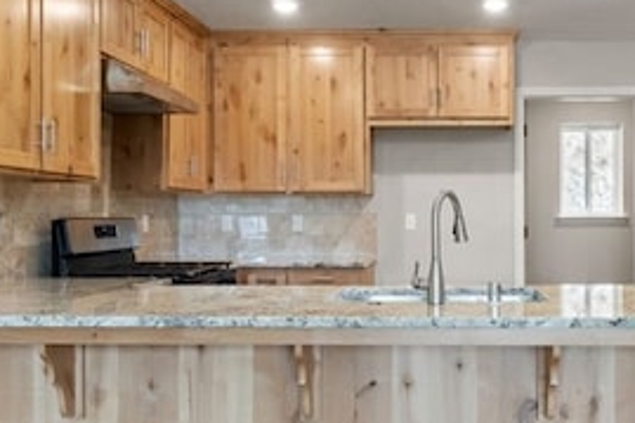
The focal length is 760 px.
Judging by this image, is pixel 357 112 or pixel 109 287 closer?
pixel 109 287

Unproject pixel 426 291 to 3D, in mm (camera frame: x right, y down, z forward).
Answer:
(376, 274, 2554)

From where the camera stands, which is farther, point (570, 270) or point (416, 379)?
point (570, 270)

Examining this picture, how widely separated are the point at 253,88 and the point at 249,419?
3.02 metres

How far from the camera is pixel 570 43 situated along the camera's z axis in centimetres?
501

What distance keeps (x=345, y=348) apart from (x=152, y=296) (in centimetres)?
70

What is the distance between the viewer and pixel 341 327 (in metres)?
2.16

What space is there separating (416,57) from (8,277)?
8.79ft

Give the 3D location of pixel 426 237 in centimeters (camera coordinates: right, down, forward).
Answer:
(77, 18, 522)

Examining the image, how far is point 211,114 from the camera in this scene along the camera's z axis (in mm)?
5166

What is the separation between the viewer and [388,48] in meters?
4.94

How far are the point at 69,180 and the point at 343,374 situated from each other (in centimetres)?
189

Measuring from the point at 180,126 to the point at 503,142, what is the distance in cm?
212

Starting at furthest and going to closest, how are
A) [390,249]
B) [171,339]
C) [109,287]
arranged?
[390,249]
[109,287]
[171,339]

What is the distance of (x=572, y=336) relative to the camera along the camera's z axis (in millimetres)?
2050

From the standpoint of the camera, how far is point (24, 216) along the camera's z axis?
12.5 ft

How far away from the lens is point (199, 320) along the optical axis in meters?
2.24

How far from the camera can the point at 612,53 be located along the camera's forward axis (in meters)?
4.98

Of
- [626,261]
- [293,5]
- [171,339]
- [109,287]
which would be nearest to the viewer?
[171,339]

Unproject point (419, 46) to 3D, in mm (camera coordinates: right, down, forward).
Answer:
(673, -1073, 4897)

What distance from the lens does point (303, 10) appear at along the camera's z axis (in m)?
4.56

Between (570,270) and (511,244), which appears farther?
(570,270)

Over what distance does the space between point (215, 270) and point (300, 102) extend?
129 cm
